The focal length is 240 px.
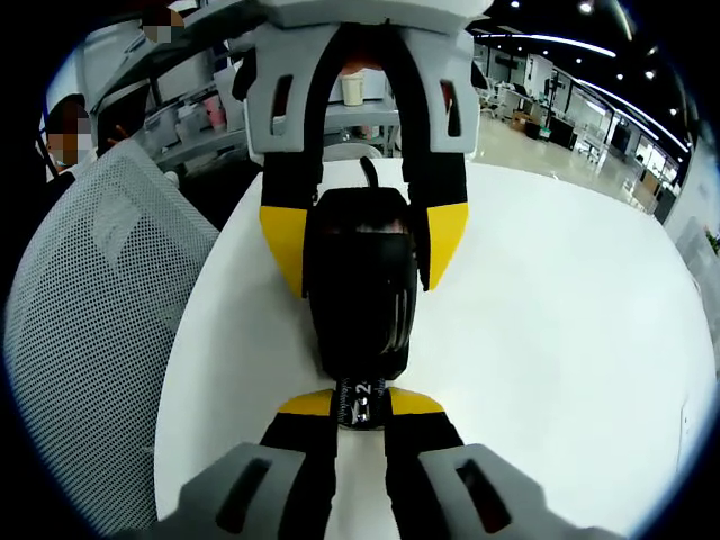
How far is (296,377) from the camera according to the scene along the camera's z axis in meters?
0.131

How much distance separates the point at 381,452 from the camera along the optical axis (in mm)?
103

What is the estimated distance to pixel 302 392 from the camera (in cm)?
12.5

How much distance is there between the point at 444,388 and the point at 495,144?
10.920 ft

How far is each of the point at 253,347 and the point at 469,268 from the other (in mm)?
171

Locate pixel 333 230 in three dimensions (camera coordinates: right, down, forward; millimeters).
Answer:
(-12, -19, 89)

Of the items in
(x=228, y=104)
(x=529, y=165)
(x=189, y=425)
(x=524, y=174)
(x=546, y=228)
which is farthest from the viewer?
(x=529, y=165)

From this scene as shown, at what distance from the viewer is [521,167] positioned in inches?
79.32

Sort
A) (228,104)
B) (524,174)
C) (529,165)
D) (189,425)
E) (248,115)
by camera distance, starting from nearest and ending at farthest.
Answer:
(248,115), (189,425), (524,174), (228,104), (529,165)

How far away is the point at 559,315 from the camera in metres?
0.144

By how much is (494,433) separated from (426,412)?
70 millimetres

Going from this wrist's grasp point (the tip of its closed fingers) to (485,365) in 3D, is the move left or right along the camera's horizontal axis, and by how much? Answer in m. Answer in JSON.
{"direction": "right", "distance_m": 0.073}

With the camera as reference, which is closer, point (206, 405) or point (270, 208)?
point (270, 208)

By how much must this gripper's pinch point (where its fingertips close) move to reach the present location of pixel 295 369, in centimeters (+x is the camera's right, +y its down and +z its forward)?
(-4.6, -0.6, 0.9)

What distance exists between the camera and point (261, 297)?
168 mm

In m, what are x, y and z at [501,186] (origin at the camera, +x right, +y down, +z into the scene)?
(0.181, -0.122, 0.259)

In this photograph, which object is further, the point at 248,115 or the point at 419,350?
the point at 419,350

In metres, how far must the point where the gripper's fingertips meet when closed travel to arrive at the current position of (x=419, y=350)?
0.037

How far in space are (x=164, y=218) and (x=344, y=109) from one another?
0.699 metres

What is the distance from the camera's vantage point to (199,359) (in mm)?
135

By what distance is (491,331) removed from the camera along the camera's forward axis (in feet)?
0.468

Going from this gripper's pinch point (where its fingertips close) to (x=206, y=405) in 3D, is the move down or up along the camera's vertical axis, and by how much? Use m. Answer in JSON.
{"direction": "down", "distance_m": 0.023}

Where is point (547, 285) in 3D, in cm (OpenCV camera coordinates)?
(16.0, 0.6, 16.2)

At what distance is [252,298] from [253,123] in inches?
5.03

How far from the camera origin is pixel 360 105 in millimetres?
675

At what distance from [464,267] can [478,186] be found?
0.146 m

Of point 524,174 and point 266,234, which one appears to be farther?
point 524,174
